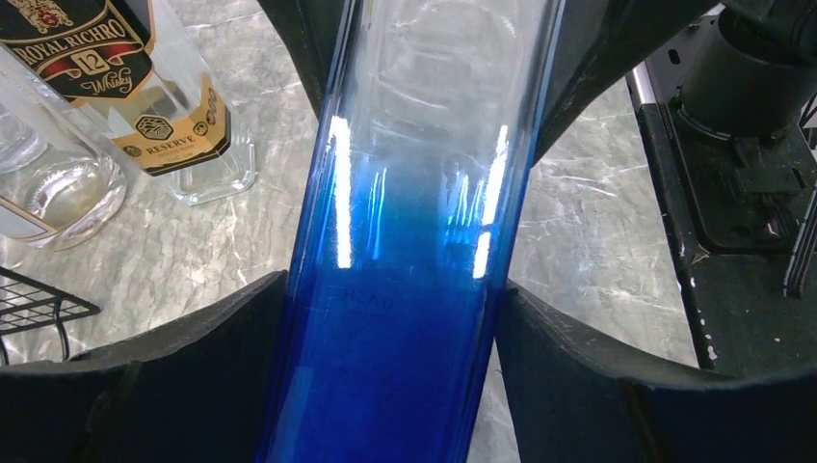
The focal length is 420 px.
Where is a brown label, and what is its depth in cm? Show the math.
Location: (169, 145)
Edge pixels: (137, 162), (226, 106)
Size in pixels = √((226 - 137)² + (162 - 106)²) = 105 px
Physical size ≈ 6.6 cm
Depth = focal length · physical size / size in pixels = 420 · 6.6 / 105 = 26.4 cm
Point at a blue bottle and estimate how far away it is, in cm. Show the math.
Location: (440, 71)
Edge pixels: (302, 207), (511, 251)
Size in pixels = √((511 - 302)² + (251 - 207)²) = 214 px
Physical size ≈ 5.7 cm
Depth = focal length · physical size / size in pixels = 420 · 5.7 / 214 = 11.2 cm
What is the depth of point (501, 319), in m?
0.12
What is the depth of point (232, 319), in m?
0.09
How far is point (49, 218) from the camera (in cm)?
30.2
